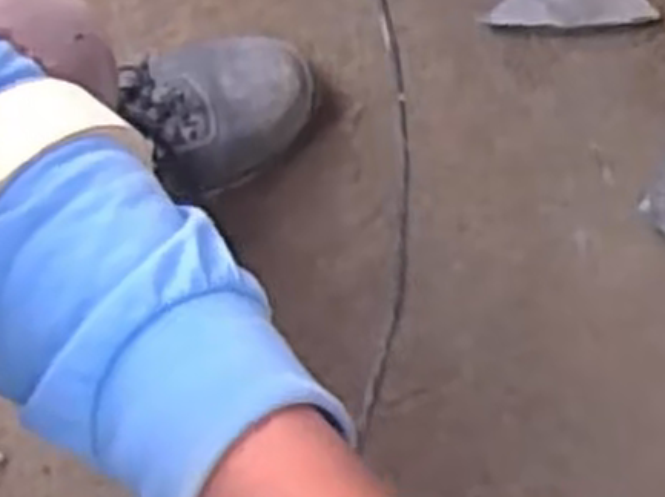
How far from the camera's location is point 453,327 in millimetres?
932

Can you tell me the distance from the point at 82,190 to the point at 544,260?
0.63m

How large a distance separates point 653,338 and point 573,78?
219 millimetres

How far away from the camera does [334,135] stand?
3.192 ft

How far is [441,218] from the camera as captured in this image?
955mm

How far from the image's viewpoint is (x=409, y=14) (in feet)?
3.26

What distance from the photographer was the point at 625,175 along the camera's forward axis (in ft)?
3.09

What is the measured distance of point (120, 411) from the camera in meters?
0.32

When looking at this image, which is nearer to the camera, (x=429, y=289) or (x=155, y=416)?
(x=155, y=416)

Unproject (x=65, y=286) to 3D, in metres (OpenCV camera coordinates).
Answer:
(-0.073, 0.010, 0.334)

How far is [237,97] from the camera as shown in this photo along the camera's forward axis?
2.969ft

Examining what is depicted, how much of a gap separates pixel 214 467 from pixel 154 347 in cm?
3.6

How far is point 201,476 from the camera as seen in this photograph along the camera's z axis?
302mm

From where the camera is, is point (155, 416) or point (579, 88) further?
point (579, 88)

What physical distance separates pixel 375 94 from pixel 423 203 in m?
0.10

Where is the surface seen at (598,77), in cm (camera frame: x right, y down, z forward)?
(21.5, -13.9, 96.1)

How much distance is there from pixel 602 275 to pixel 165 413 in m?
0.67

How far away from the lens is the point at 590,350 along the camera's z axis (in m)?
0.93

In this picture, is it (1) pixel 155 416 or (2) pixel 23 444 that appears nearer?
(1) pixel 155 416

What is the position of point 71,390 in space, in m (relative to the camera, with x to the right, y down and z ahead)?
(-0.070, 0.038, 0.324)

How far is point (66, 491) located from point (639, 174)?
509mm
